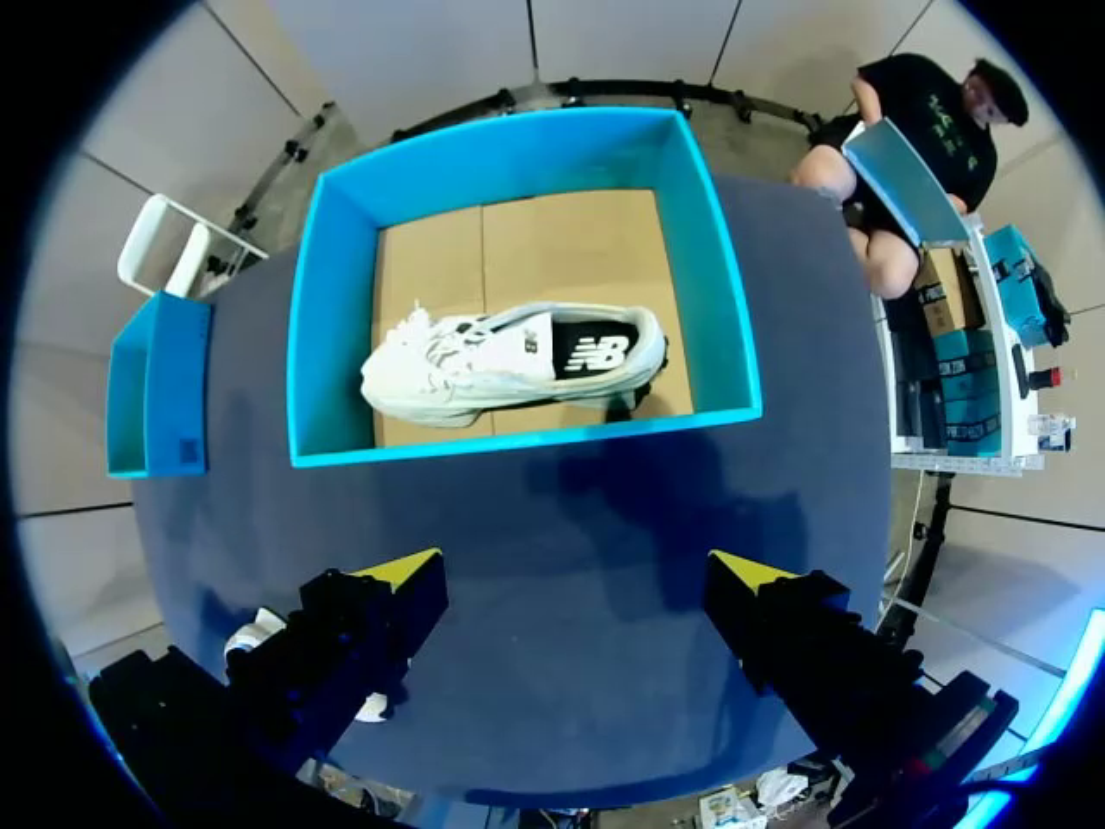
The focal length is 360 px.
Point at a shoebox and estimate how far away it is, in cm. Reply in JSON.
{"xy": [496, 163], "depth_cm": 30.2}
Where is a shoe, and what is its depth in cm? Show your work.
Pixel: (439, 372)
Edge pixels: (511, 309), (515, 404)
Span in the image = √((515 − 511)² + (404 − 309)²) = 95 px
Real span ≈ 7.6 cm
Distance = focal length × real span / span in the image = 360 × 7.6 / 95 = 28.8 cm
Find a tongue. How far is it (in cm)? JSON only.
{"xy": [520, 349], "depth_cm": 26.9}
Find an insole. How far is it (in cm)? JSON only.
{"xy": [589, 349], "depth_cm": 32.7}
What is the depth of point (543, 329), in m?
0.266
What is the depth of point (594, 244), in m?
0.375
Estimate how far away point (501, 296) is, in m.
0.374
